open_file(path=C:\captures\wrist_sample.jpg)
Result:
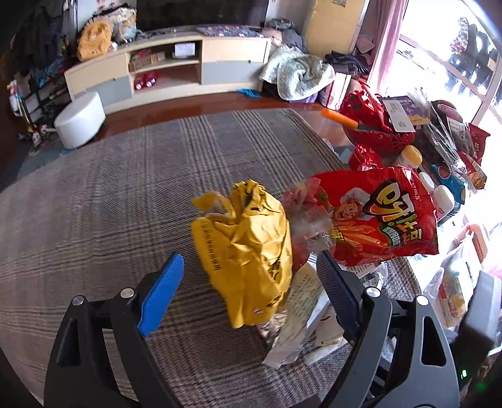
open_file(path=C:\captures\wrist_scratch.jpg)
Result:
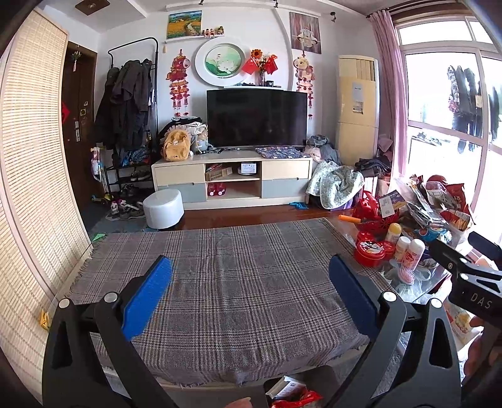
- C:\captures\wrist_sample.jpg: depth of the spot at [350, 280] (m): 0.077
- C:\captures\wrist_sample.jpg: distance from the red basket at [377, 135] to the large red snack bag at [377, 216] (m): 0.238
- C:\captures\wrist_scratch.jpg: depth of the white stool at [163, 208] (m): 1.313
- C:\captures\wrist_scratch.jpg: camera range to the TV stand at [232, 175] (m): 1.780
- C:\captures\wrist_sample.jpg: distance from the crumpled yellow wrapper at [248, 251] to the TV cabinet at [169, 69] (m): 1.611
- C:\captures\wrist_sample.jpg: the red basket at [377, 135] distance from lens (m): 0.327
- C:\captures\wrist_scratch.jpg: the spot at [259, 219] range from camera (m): 1.624
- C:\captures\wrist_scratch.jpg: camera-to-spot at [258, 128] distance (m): 1.909
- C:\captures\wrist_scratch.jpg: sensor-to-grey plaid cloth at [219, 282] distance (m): 0.480
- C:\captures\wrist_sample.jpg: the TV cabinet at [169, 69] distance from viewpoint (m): 1.145
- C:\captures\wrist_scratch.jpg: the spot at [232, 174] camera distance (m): 1.793
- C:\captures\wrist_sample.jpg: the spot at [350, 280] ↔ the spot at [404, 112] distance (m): 0.490
